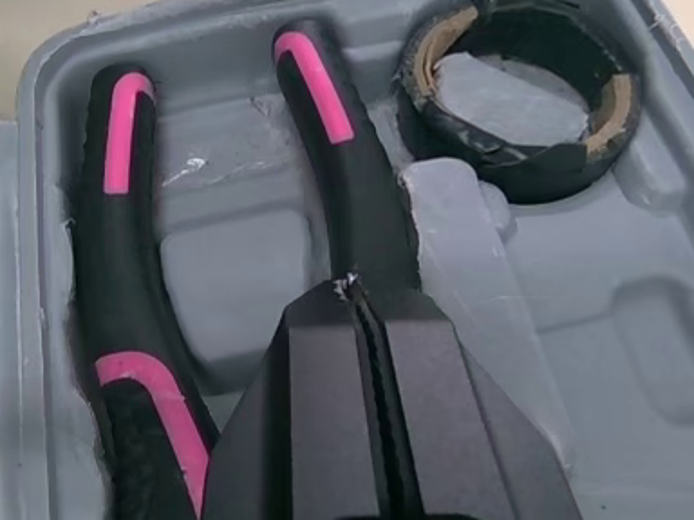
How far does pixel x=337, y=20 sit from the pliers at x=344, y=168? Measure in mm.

Roughly 36 mm.

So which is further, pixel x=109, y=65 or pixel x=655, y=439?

Pixel x=109, y=65.

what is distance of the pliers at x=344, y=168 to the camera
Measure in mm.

Roughly 120 mm.

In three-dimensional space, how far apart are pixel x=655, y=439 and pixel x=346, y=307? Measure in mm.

Roughly 55 mm.

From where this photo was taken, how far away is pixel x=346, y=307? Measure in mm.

Roughly 87 mm.

